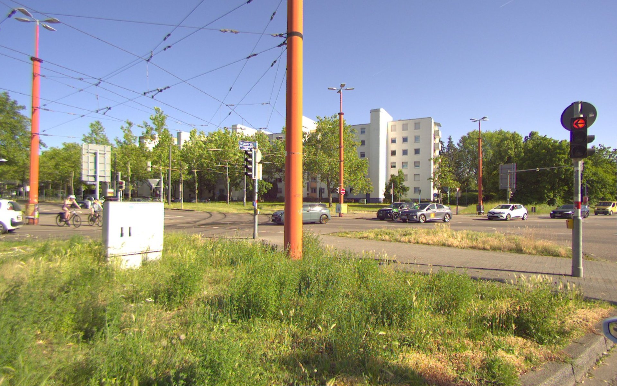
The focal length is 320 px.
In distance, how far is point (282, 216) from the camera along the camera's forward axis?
7628 millimetres

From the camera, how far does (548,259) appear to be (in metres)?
8.19

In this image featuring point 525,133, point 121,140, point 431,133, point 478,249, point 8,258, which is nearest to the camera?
point 8,258

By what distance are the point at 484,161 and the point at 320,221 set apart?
72.6m

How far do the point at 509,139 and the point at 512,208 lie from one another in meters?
56.5

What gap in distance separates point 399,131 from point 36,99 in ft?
213

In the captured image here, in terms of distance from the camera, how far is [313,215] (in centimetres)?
2189

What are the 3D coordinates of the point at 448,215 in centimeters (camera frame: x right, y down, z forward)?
(1070, 152, 2469)

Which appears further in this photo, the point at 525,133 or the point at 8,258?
the point at 525,133

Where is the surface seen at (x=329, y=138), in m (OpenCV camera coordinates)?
(3.26, -9.38, 54.31)

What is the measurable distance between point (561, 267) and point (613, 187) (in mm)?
89601

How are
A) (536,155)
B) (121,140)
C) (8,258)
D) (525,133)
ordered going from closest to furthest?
(8,258)
(121,140)
(536,155)
(525,133)

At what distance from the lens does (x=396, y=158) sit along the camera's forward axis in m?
72.6

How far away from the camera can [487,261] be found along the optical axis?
7695 millimetres

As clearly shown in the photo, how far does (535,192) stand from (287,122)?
64683 millimetres

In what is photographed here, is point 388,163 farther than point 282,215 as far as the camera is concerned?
Yes

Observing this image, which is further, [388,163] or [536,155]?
[388,163]

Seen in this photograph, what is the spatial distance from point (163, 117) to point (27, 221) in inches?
1358

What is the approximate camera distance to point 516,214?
28.6 m

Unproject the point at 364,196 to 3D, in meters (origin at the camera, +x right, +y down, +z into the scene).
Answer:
(12.57, 0.23, 73.55)

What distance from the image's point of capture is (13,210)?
14.7m

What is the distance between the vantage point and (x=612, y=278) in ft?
20.7

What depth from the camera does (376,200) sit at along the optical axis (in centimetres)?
6517
